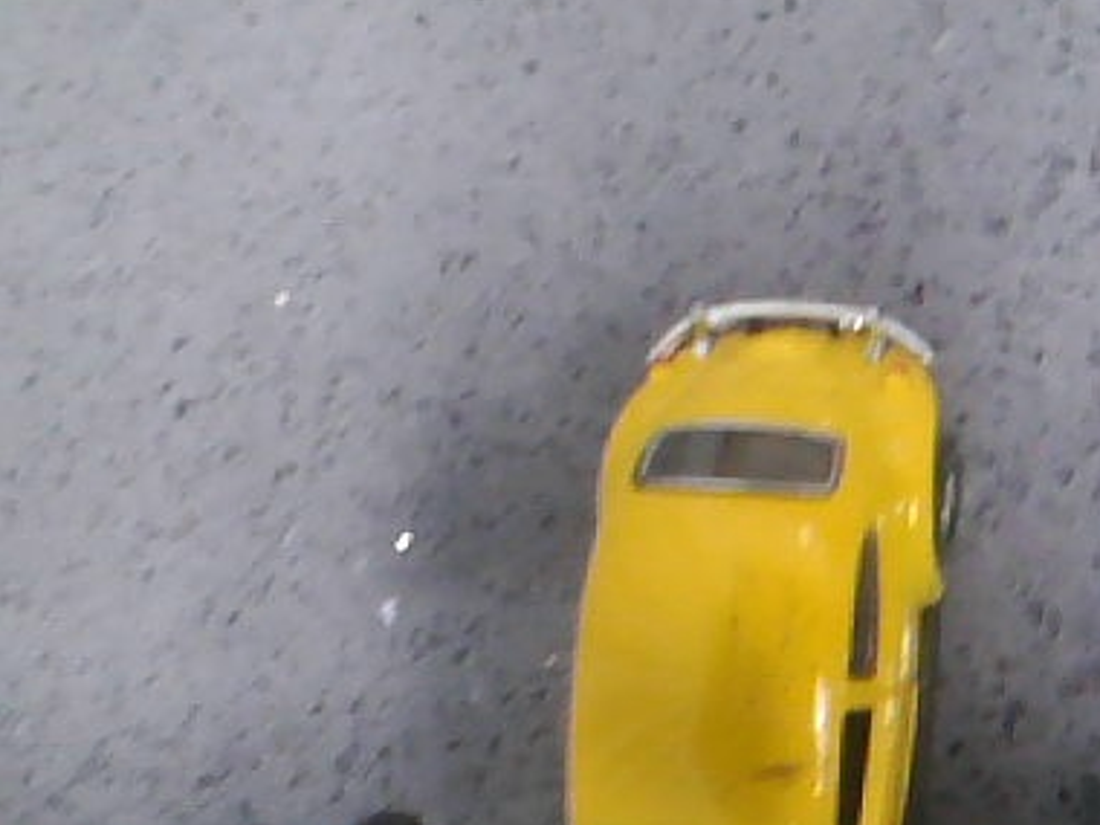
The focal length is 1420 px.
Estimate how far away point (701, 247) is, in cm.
20.8
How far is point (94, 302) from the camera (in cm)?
23.8
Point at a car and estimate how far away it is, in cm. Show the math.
Location: (780, 479)
Edge pixels: (574, 699), (917, 727)
Size in pixels = sqrt((917 - 574)^2 + (727 - 699)^2) = 344 px
Real size ≈ 4.5 cm
Distance = focal length * real size / size in pixels = 1420 * 4.5 / 344 = 18.6 cm
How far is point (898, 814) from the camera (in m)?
0.187
